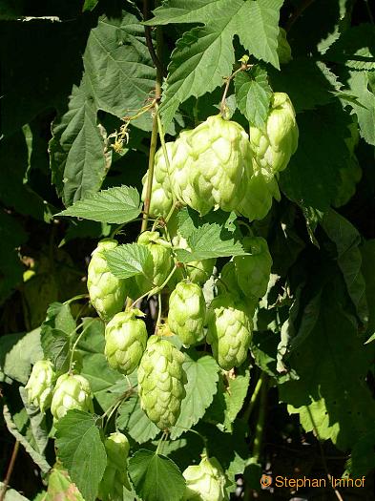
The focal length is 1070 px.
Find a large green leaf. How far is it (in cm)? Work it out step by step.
Pixel: (197, 391)
Opposite edges: (177, 437), (208, 355)
Span in the image = sqrt((208 - 177)^2 + (437 - 355)^2) = 88 px
Physical span: about 4.5 cm
Depth = focal length * physical span / span in the image = 1070 * 4.5 / 88 = 54.7 cm
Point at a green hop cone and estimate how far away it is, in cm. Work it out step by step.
Pixel: (211, 165)
Opposite edges: (200, 214), (222, 118)
Span in the image = sqrt((222 - 200)^2 + (214 - 118)^2) = 98 px
Physical span: about 3.8 cm
Depth = focal length * physical span / span in the image = 1070 * 3.8 / 98 = 41.5 cm
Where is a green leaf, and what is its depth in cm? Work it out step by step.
Pixel: (348, 258)
Opposite edges: (332, 209), (366, 322)
Span in the image = sqrt((366 - 332)^2 + (322 - 209)^2) = 118 px
Physical span: about 6.1 cm
Depth = focal length * physical span / span in the image = 1070 * 6.1 / 118 = 55.3 cm
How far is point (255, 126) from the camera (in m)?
0.430
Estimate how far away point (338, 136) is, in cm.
49.4
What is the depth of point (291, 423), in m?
0.693
